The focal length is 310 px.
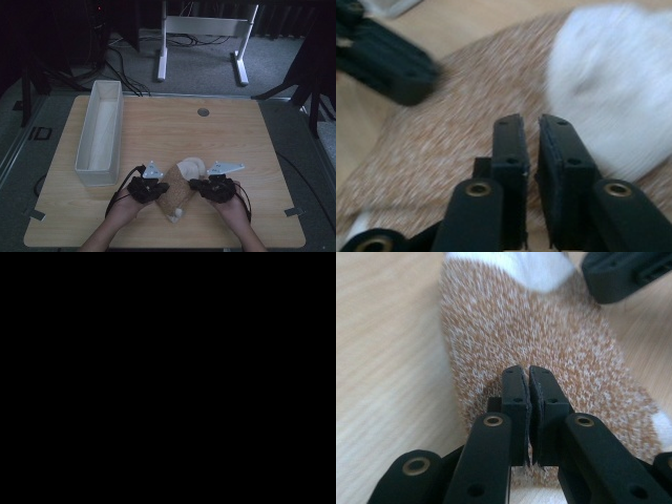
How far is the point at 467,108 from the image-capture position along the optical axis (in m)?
0.14

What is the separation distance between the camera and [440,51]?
0.831ft

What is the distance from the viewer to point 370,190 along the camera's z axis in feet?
0.36

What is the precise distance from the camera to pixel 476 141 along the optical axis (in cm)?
11.6

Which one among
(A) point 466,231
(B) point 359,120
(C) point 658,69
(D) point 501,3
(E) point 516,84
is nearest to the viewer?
(A) point 466,231

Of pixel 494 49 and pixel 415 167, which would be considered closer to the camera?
pixel 415 167

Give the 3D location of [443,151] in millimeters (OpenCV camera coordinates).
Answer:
(-23, 10, 116)

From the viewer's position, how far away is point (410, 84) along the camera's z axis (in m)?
0.14

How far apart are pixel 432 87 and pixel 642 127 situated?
0.10 m

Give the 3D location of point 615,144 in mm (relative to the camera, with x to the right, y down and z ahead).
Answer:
(36, 6, 101)

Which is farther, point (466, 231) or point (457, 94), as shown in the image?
point (457, 94)

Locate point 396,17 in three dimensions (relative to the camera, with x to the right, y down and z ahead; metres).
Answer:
(-0.103, -0.103, 0.294)

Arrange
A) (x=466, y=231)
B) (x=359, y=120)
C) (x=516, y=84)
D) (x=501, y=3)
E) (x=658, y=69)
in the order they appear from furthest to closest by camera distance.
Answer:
(x=501, y=3) → (x=359, y=120) → (x=516, y=84) → (x=658, y=69) → (x=466, y=231)

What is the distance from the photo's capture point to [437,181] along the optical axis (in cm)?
10.8

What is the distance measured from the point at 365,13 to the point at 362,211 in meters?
0.10

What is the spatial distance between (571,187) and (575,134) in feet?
0.06

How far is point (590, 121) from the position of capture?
4.14 inches

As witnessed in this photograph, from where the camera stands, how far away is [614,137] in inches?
3.99

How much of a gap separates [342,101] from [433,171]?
172mm

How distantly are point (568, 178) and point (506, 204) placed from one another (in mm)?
16

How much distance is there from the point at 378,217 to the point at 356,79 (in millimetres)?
67

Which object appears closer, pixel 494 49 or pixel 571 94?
pixel 571 94

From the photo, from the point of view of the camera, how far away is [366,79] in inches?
5.61
